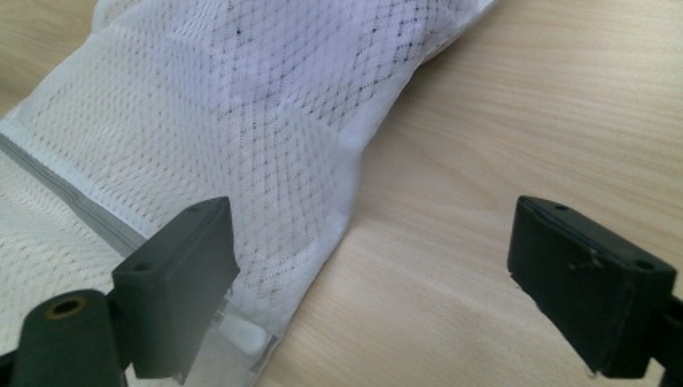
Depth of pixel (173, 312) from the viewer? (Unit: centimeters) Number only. 6.5
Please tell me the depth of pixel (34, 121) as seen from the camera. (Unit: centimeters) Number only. 25.8
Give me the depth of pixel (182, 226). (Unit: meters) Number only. 0.079
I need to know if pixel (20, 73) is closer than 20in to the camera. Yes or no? yes
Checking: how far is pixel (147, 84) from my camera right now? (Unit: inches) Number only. 9.2
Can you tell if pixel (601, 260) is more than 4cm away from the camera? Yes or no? yes
